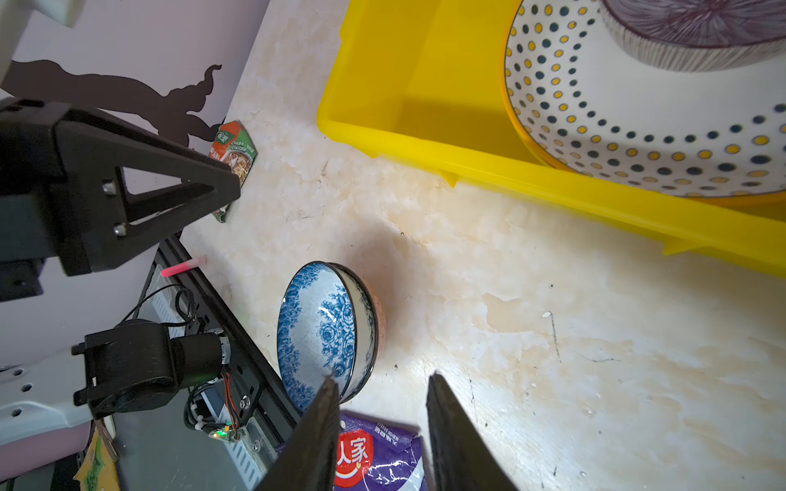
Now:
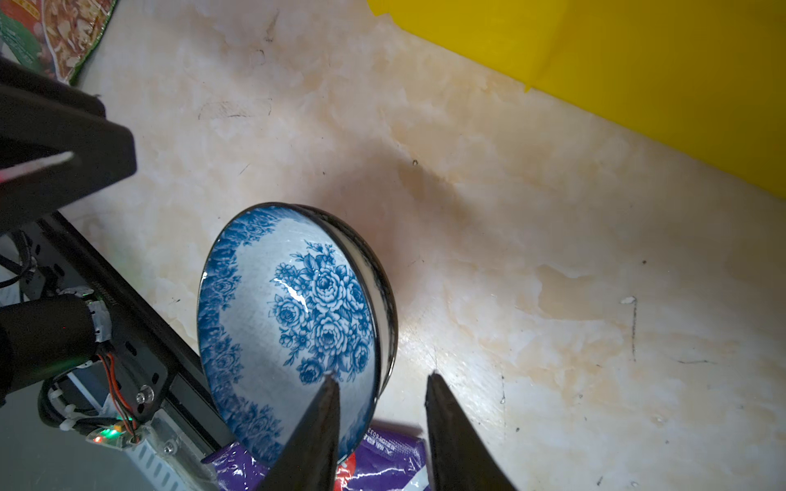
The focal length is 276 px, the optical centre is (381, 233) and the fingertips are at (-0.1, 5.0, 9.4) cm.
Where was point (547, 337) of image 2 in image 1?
[496, 347]
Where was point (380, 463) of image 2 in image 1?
[391, 455]
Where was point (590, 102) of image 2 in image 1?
[496, 187]
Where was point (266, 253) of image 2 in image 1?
[315, 294]
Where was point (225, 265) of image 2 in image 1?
[293, 300]
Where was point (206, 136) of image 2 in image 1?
[289, 230]
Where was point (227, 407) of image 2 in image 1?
[289, 384]
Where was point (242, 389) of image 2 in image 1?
[298, 376]
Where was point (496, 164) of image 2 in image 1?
[449, 230]
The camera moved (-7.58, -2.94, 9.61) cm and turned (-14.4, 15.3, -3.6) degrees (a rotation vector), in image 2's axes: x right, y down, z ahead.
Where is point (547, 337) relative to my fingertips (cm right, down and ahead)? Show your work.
In image 1: (496, 347)
Lens distortion: small
Without the rotation = (496, 347) rotated by (14.4, -15.3, 3.6) degrees = (407, 271)
Parallax in x = 407 - 547 = -140 px
Pixels from centre = 407 - 381 = 26 px
Depth = (focal length * move right - pixels from centre * move ahead) / parallax = (276 * (-7.58) - 26 * 9.61) / (-140) = (-2092.08 - 249.86) / (-140) = -2341.94 / (-140) = 16.7 cm
Right of the camera ≈ 10.0 cm
Down from the camera ≈ 5.9 cm
From the fingertips = (right, down, depth) - fingertips = (10.0, 5.9, 16.7) - (-0.1, 5.0, 9.4) = (10.1, 0.9, 7.3) cm
Is that point where the fingertips would close? no
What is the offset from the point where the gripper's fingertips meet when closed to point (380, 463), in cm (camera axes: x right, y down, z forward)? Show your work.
In image 1: (391, 455)
Lens distortion: small
Without the rotation = (391, 455) rotated by (14.4, -15.3, 3.6) degrees = (309, 361)
Parallax in y = 361 - 463 = -102 px
Pixels from centre = 361 - 233 = 128 px
Depth = (focal length * move down - pixels from centre * move ahead) / parallax = (276 * (-2.94) - 128 * 9.61) / (-102) = (-811.44 - 1230.08) / (-102) = -2041.52 / (-102) = 20.0 cm
Right of the camera ≈ 0.0 cm
Down from the camera ≈ 15.6 cm
From the fingertips = (right, down, depth) - fingertips = (0.0, 15.6, 20.0) - (-0.1, 5.0, 9.4) = (0.1, 10.6, 10.6) cm
Is that point where the fingertips would close? no
